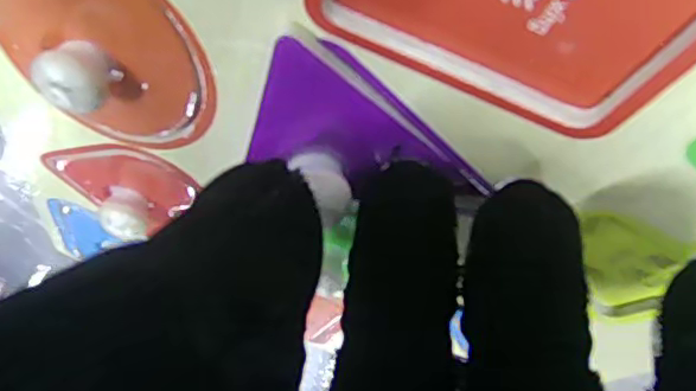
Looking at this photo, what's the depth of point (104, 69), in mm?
Approx. 121 millimetres.
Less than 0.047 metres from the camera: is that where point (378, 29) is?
Nope.
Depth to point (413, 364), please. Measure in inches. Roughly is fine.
Approx. 4 inches.
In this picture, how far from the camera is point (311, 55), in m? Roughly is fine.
Approx. 0.11 metres.
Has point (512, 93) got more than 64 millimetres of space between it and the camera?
Yep.
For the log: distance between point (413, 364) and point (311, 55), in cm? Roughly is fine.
Approx. 5 centimetres.
